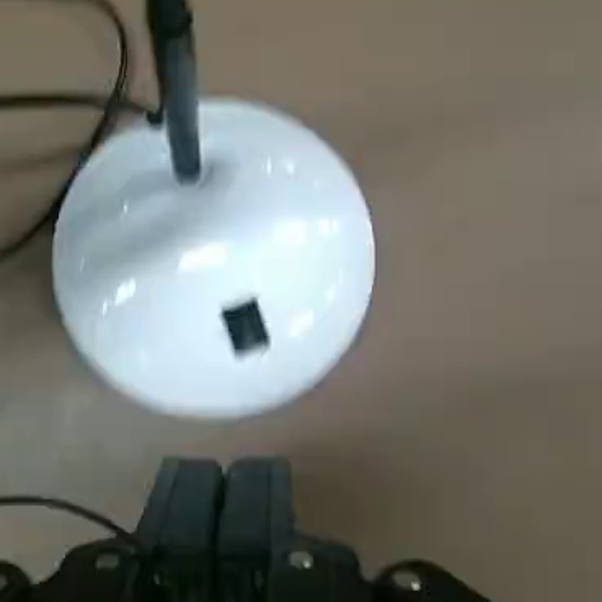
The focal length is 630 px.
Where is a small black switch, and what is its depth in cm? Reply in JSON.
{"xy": [247, 325], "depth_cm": 24.7}
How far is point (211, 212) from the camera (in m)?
0.267
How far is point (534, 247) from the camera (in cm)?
29.1
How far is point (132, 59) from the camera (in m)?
0.294
